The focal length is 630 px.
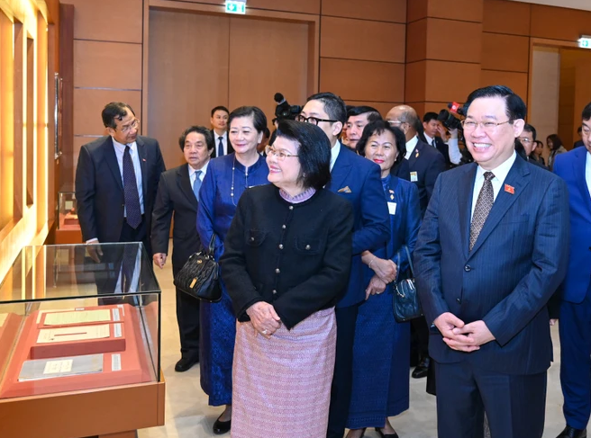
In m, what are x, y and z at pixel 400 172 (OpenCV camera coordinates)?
(0.69, -0.31, 4.21)

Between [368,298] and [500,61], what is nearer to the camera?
[368,298]

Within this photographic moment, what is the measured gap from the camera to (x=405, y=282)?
2938 millimetres

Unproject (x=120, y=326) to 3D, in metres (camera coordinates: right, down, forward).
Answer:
(-0.64, 0.39, 2.32)

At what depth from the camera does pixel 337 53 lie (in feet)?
30.9

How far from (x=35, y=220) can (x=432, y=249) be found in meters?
4.55

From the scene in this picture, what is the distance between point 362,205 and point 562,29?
952 cm

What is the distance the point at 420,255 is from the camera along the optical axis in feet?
7.62

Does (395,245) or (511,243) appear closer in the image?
(511,243)

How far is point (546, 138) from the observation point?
39.1ft

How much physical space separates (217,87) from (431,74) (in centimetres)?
311

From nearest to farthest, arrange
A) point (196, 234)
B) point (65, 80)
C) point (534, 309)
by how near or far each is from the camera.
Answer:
point (534, 309) → point (196, 234) → point (65, 80)

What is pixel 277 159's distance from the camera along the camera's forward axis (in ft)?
7.53

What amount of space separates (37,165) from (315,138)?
4.44 meters

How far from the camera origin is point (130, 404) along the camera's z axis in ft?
7.48

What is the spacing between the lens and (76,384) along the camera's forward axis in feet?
7.25

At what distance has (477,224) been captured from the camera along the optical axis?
215cm

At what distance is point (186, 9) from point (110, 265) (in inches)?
267

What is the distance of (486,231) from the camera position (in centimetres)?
207

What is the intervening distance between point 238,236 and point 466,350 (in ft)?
2.96

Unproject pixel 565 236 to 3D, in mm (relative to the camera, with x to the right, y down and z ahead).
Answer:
(869, 58, 2044)

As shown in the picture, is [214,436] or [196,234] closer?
[214,436]

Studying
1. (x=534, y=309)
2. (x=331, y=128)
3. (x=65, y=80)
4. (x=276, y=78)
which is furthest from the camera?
(x=276, y=78)
